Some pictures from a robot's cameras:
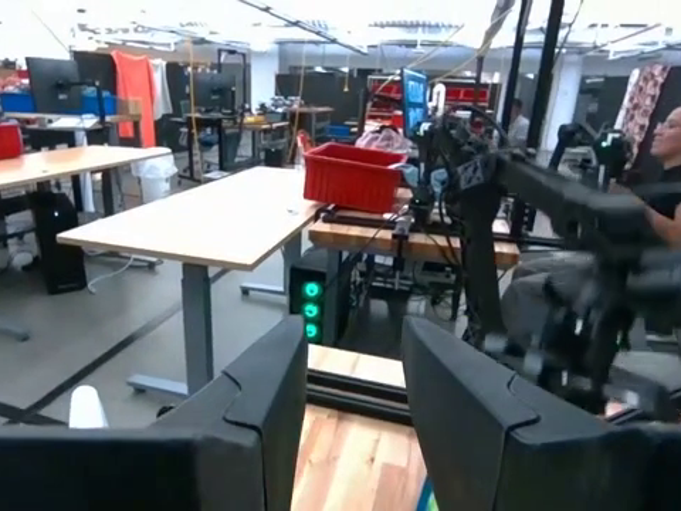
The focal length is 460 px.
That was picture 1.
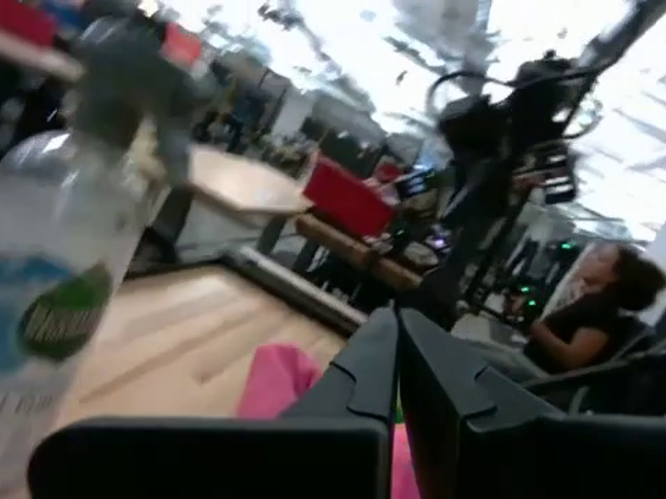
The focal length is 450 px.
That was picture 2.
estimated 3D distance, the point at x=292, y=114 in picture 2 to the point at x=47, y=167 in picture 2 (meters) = 5.63
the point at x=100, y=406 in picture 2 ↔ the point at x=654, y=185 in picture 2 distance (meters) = 5.95
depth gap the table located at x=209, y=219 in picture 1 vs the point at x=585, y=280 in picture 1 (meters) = 1.44
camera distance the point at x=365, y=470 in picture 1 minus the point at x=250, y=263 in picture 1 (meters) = -0.80
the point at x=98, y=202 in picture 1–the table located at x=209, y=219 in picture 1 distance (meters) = 2.36
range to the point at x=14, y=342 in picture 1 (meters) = 2.46
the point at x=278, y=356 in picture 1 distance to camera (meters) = 0.08
